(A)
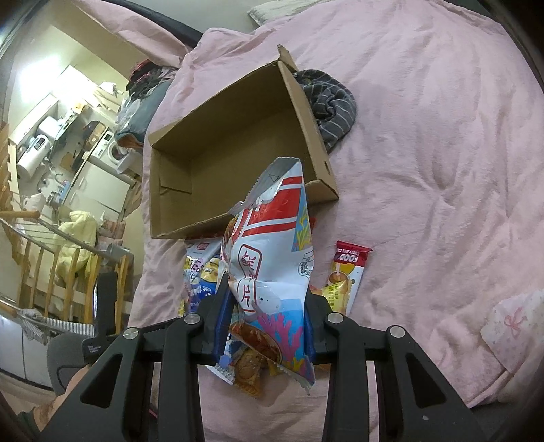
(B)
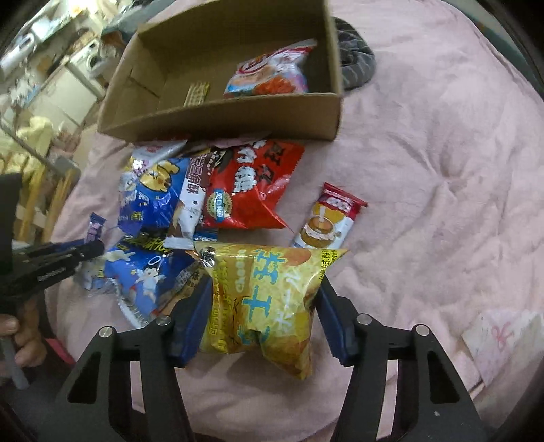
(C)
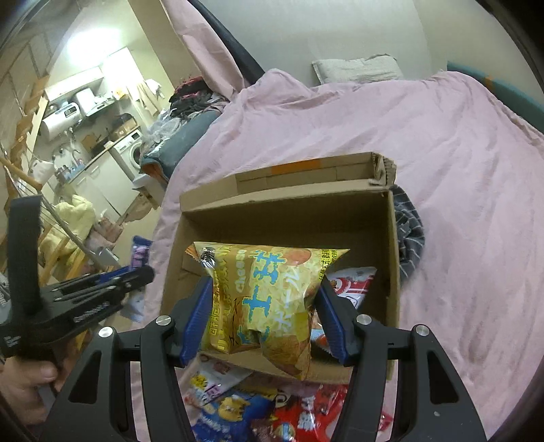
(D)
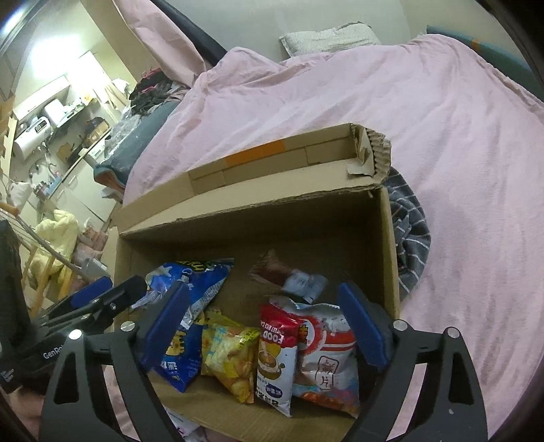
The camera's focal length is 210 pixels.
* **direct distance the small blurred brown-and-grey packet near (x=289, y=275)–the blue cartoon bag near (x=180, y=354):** 0.158 m
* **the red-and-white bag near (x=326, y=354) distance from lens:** 0.119 m
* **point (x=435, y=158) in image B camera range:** 0.175 m
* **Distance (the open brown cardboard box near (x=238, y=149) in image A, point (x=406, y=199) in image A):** 0.281 m
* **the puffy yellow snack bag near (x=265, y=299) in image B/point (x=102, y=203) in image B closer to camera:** the puffy yellow snack bag near (x=265, y=299) in image B
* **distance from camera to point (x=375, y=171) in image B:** 0.186 m
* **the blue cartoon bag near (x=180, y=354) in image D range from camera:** 0.198 m
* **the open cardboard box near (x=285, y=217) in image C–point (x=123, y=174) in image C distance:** 2.752 m
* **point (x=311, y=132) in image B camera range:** 0.195 m
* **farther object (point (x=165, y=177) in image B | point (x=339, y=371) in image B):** point (x=165, y=177) in image B
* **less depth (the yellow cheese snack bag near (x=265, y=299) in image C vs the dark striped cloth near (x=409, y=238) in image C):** the yellow cheese snack bag
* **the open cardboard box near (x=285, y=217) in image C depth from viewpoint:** 0.270 m
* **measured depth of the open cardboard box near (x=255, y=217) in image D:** 0.160 m
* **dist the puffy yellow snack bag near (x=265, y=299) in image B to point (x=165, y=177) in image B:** 0.138 m
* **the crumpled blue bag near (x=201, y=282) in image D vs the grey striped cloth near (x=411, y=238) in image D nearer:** the grey striped cloth
